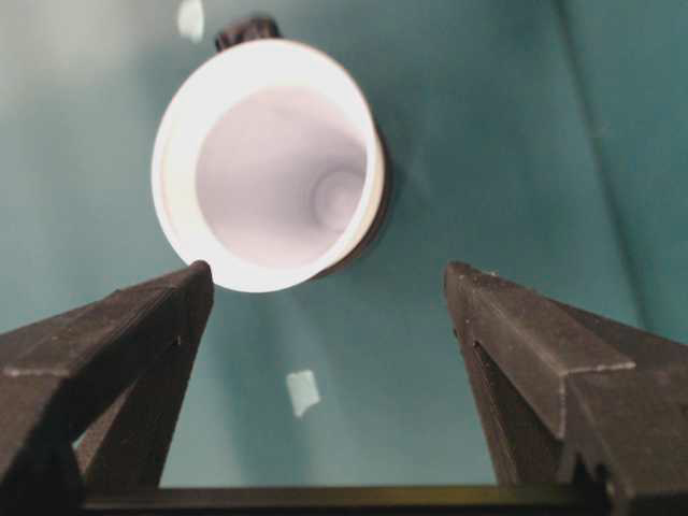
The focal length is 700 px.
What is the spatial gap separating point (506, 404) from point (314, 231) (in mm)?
191

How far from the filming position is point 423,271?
1.037 ft

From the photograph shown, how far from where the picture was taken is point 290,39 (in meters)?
0.323

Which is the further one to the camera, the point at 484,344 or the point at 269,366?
the point at 269,366

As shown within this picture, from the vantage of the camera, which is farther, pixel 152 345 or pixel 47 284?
pixel 47 284

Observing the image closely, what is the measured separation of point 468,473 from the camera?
313 millimetres

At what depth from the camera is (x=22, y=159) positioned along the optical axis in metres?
0.330

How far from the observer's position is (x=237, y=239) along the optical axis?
0.866 feet

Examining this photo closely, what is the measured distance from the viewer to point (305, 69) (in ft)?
0.767

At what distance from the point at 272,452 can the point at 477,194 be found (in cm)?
15.0

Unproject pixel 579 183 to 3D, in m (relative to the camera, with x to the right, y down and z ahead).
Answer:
(0.107, -0.038, 0.312)

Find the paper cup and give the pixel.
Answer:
(269, 166)

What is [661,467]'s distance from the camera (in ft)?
0.231

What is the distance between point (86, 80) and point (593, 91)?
234 mm

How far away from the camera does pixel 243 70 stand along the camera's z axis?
9.41 inches

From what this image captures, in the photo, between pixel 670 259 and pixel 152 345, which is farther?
pixel 670 259

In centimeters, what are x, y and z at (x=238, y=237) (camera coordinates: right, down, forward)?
(-3.9, -1.2, 26.5)

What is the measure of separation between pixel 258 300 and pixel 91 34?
0.148 meters
